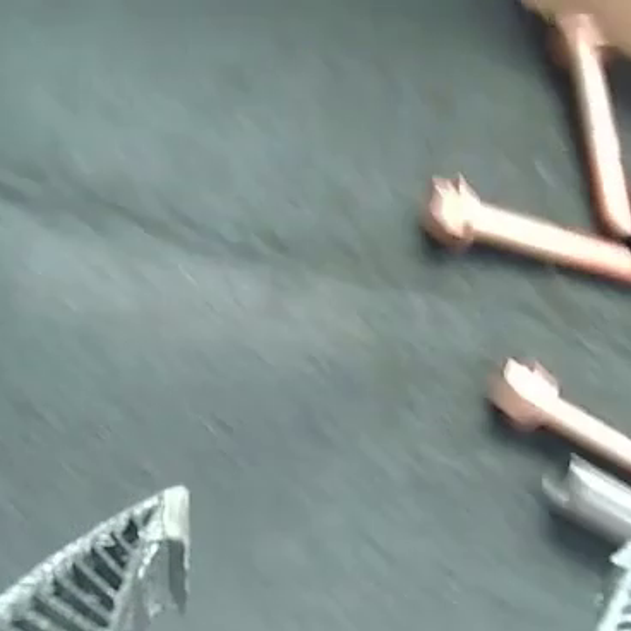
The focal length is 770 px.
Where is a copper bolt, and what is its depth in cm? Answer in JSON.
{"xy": [456, 218], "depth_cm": 25.4}
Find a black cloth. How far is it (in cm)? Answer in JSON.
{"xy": [60, 258], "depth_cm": 23.3}
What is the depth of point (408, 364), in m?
0.24
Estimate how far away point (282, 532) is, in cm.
22.6
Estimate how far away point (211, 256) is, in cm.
24.0
